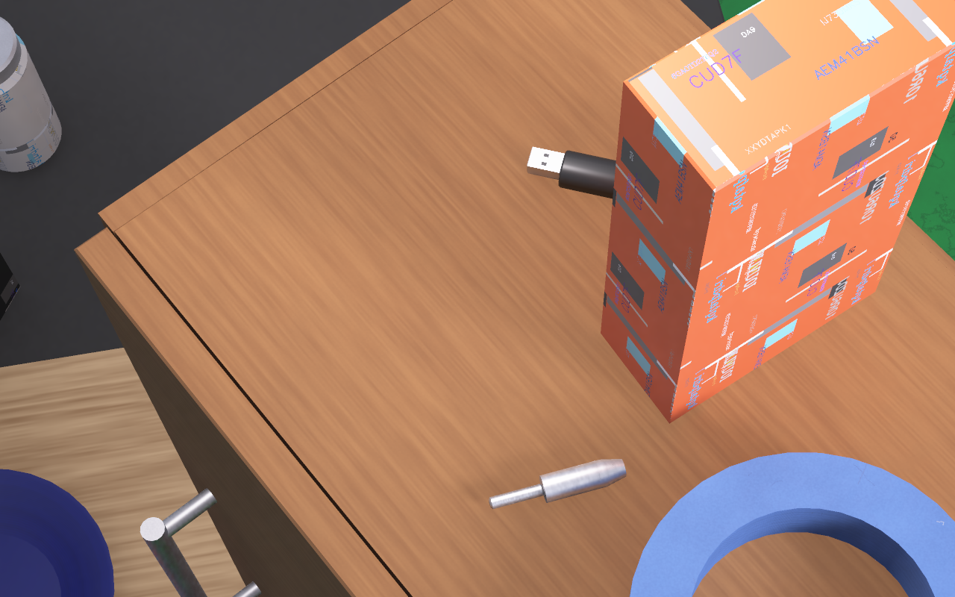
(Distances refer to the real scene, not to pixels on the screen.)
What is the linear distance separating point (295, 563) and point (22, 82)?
62.7 centimetres

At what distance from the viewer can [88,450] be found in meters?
1.166

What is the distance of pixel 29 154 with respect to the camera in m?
1.240

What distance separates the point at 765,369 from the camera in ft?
1.941

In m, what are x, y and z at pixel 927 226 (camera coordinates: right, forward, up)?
(0.528, 2.069, 0.085)

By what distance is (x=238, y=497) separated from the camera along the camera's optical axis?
0.683 meters

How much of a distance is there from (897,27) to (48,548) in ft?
2.652

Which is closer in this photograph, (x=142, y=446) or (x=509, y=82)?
(x=509, y=82)

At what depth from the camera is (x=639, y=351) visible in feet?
1.871

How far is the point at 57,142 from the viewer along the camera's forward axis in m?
1.259

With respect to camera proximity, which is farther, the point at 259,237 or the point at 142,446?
the point at 142,446

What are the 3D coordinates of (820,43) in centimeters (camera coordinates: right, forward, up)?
(8.9, 45.8, 6.6)

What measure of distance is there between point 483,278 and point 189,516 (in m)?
0.238

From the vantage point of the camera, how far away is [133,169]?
126.0 cm

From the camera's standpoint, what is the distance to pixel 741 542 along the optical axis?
0.561 m

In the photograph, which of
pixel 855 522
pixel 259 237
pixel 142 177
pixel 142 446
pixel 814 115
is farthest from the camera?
pixel 142 177

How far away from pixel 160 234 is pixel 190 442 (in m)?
0.120

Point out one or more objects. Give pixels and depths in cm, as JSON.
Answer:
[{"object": "plug", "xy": [566, 483], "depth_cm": 56.7}]
